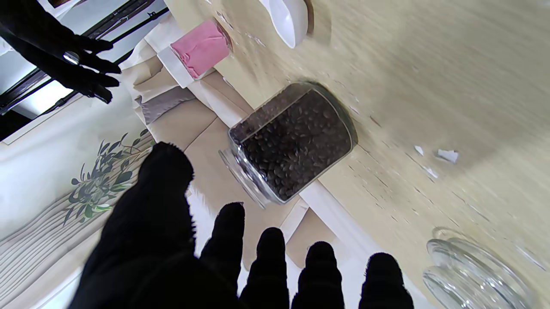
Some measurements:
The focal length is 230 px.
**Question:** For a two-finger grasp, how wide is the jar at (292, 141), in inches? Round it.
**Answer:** 6 in wide.

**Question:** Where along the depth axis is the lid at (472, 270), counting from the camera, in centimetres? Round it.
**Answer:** Approximately 20 cm.

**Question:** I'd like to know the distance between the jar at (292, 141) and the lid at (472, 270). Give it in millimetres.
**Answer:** roughly 198 mm

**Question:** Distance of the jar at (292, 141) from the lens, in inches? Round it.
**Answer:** I'd estimate 10 in.

